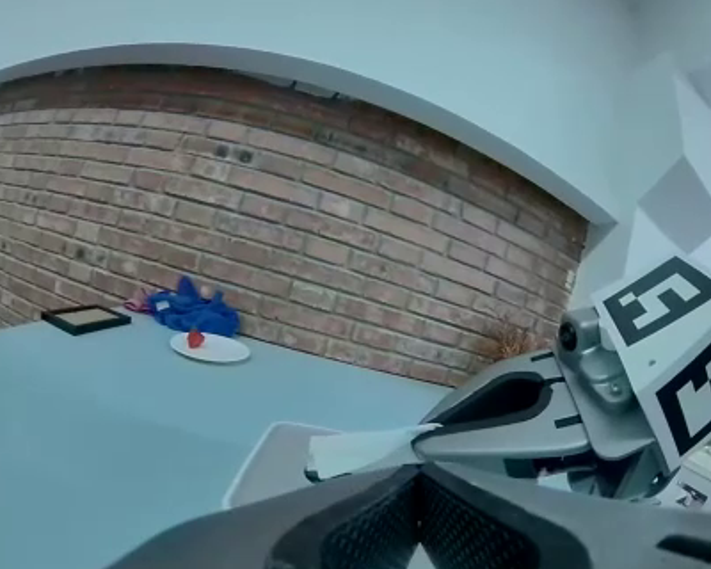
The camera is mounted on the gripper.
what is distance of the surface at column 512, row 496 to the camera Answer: approximately 0.058 metres
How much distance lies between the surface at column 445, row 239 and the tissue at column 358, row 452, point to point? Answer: approximately 0.663 metres
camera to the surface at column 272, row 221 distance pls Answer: approximately 0.694 metres
